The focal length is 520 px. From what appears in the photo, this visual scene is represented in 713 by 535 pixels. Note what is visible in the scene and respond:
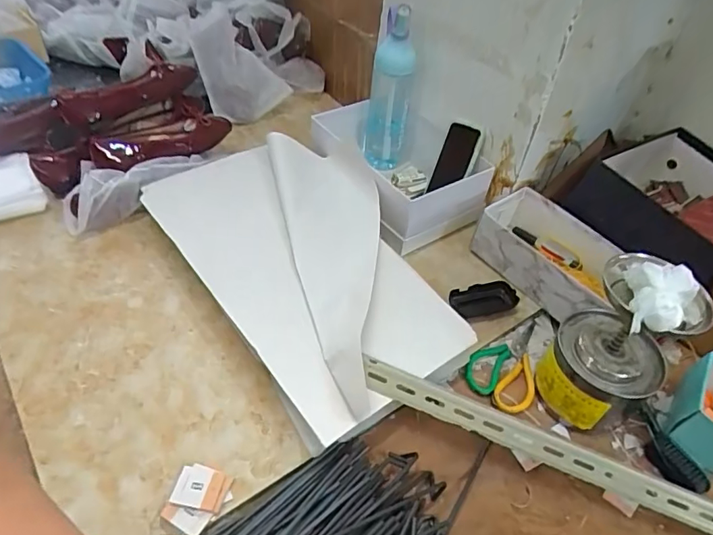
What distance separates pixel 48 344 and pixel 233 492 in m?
0.348

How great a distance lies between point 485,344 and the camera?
784mm

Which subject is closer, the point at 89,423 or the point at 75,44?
the point at 89,423

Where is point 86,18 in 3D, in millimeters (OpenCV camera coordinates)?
(-641, -591, 1224)

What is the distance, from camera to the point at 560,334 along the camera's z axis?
711 mm

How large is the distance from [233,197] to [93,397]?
37.1cm

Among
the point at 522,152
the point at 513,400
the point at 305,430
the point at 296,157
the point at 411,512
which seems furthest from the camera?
the point at 296,157

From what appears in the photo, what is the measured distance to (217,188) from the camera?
0.879 m

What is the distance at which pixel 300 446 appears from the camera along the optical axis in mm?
648

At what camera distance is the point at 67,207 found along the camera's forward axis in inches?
33.60

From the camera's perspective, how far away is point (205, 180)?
0.891m

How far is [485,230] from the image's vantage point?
0.861m

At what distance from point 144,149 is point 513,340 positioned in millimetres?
706

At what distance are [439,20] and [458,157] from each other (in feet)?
0.850

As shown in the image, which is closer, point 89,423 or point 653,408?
point 89,423

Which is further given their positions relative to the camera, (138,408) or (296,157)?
(296,157)

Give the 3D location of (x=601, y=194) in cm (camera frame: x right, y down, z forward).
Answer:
(36.8, -11.0, 77.3)

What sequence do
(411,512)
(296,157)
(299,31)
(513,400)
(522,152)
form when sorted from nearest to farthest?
1. (411,512)
2. (513,400)
3. (522,152)
4. (296,157)
5. (299,31)

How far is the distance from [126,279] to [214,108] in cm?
51.9

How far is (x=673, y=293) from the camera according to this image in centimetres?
53.3

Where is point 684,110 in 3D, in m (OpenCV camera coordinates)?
(0.650, -0.311, 1.018)

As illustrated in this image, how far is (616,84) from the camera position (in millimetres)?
872

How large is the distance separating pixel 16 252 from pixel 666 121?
1214 millimetres
